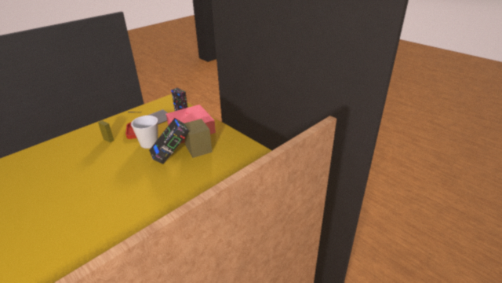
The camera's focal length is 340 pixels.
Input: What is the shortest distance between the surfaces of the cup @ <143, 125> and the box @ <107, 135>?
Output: Approximately 8.7 cm
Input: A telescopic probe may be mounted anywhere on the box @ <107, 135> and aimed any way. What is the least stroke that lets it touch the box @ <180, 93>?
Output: Approximately 24.3 cm
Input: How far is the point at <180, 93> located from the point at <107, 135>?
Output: Approximately 28.3 cm
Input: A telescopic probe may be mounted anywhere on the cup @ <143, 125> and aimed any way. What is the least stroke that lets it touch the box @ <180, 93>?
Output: Approximately 13.0 cm
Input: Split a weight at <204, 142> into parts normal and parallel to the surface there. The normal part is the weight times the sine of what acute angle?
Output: Approximately 0°
